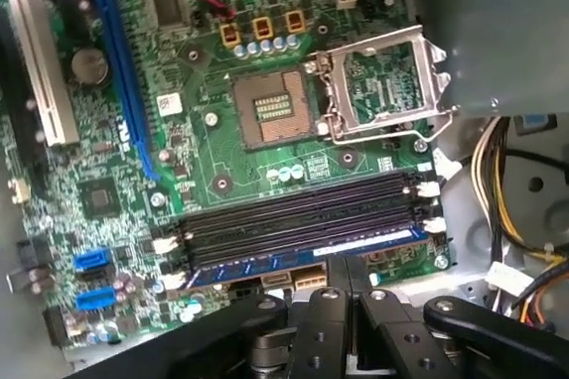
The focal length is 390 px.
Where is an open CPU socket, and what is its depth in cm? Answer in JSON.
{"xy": [272, 107], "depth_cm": 22.7}
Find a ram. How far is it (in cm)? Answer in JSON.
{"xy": [288, 256], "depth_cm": 21.9}
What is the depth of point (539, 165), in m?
0.245
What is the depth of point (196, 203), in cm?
23.1
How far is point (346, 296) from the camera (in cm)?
11.9
